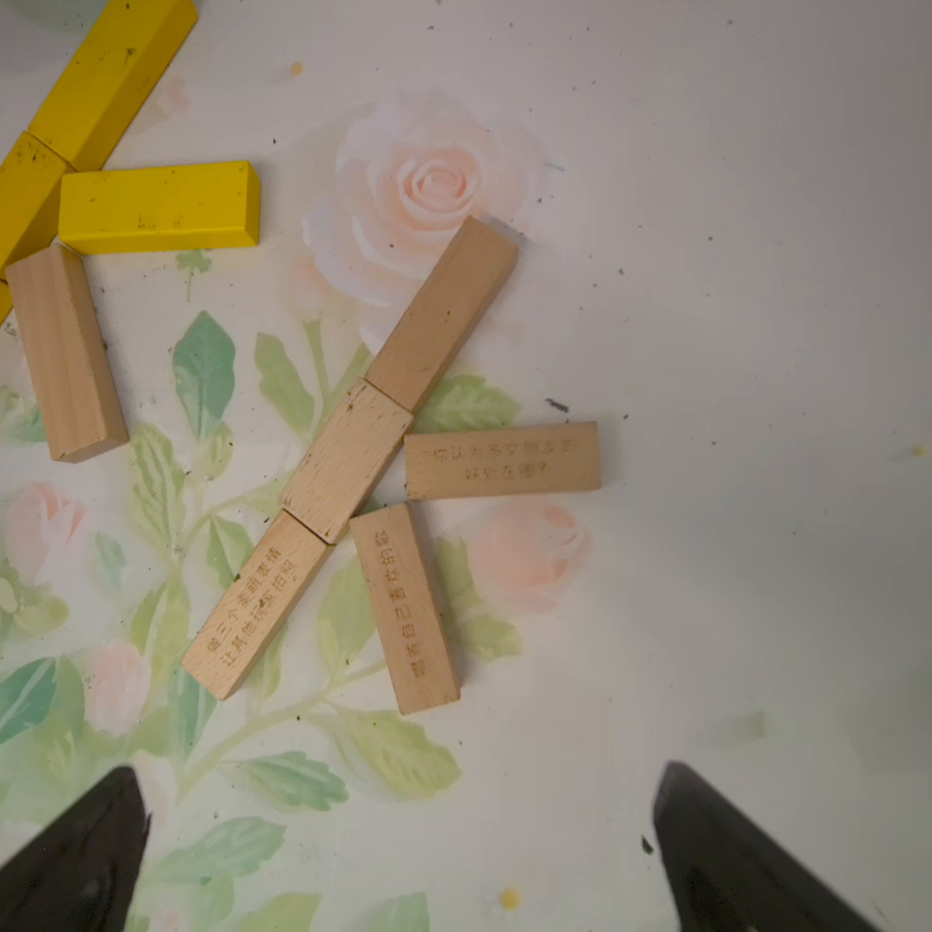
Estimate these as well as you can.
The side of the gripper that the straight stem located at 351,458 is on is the left.
